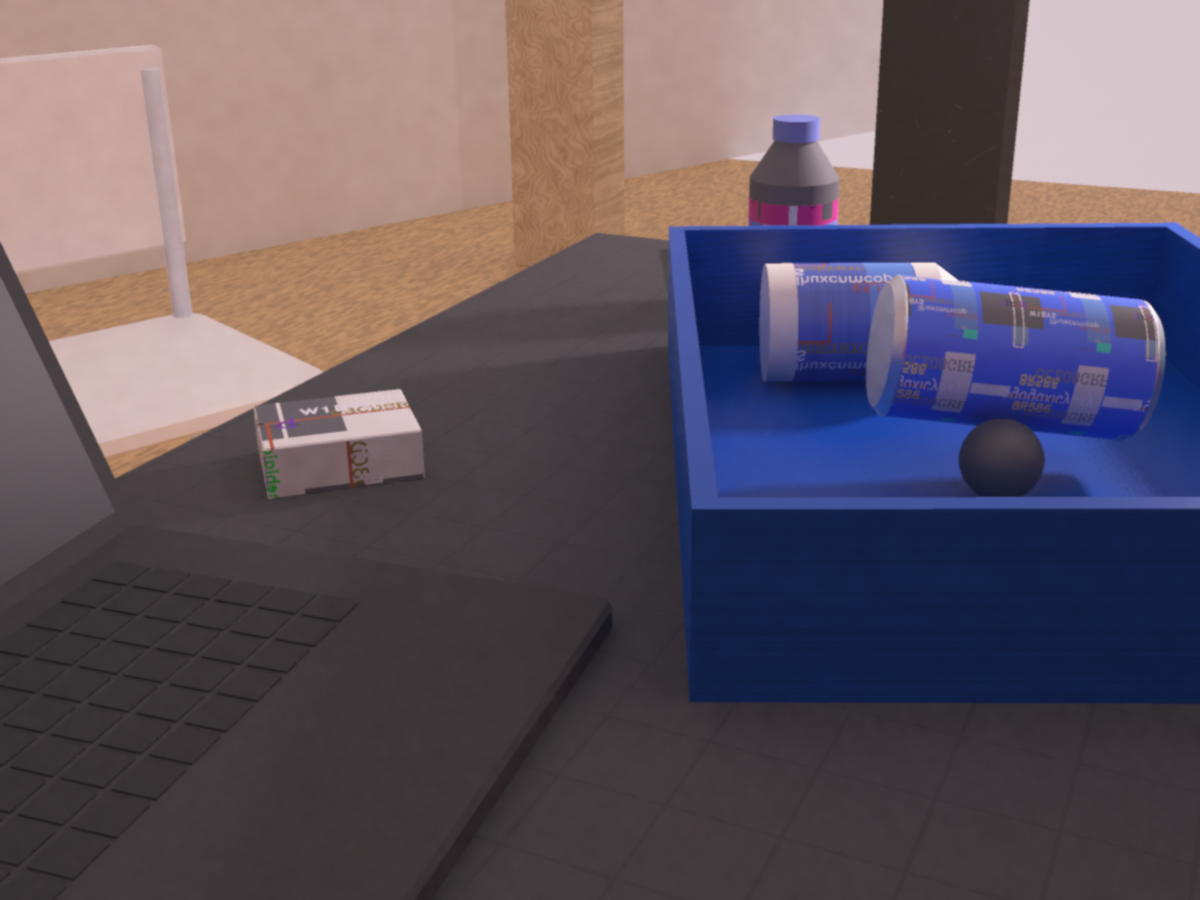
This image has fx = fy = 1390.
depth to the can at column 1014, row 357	616 mm
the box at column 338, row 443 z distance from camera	652 mm
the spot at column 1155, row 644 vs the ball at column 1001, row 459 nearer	the spot at column 1155, row 644
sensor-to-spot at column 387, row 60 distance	4436 mm
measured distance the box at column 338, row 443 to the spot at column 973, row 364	293 mm
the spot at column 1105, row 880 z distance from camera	399 mm
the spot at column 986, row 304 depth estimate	623 mm
